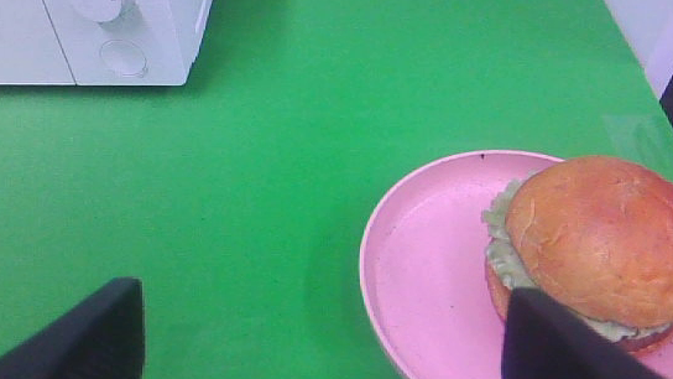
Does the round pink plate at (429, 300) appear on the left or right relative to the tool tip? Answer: Right.
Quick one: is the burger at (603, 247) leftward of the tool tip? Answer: No.
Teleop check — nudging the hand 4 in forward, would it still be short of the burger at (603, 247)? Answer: Yes.
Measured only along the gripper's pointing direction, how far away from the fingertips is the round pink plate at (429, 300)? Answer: Approx. 23.9 cm.
